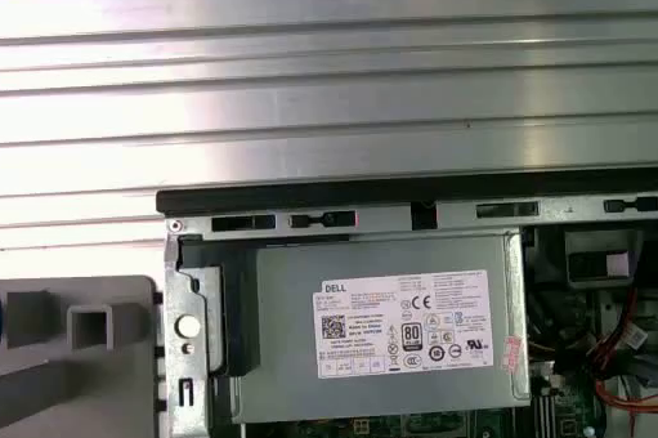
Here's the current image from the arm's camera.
In this picture, how far from the camera is the holder? No need to be exact.
Answer: 341 mm.
Compared to 100 mm, is the power supply wider?
Answer: No.
Please tell me how long the power supply is. No need to be exact.
Answer: 115 mm.
